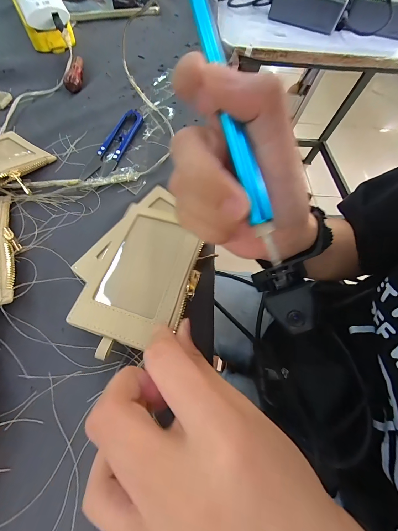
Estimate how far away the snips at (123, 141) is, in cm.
25.7
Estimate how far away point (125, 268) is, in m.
0.176
